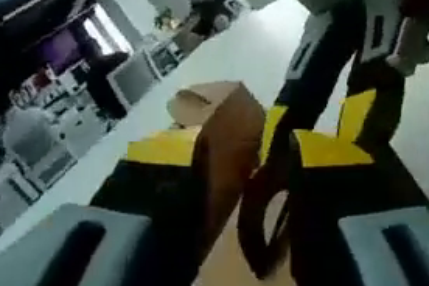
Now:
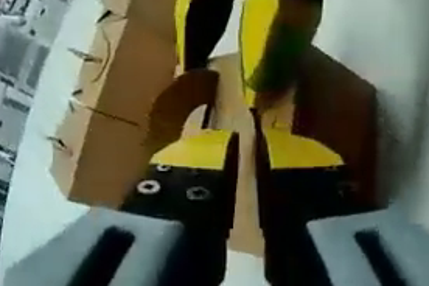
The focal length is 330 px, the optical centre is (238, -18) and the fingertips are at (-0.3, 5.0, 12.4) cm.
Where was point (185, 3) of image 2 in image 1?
[278, 115]
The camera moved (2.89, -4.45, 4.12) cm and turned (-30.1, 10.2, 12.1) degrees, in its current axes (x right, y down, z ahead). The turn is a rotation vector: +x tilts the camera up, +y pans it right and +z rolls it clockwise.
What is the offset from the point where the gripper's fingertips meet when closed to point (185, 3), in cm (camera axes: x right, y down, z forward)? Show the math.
In image 1: (278, 115)
Lens distortion: too large to triangulate
Depth ≈ 16.3 cm
Right of the camera = (x - centre x) * depth / focal length = (185 - 238) * 16.3 / 330 = -2.6 cm
Down from the camera = (y - centre y) * depth / focal length = (3 - (-18)) * 16.3 / 330 = 1.0 cm
From the fingertips = (right, down, depth) - fingertips = (-2.6, 1.0, 16.3) - (-0.3, 5.0, 12.4) = (-2.3, -4.0, 3.9) cm
Between the fingers? no
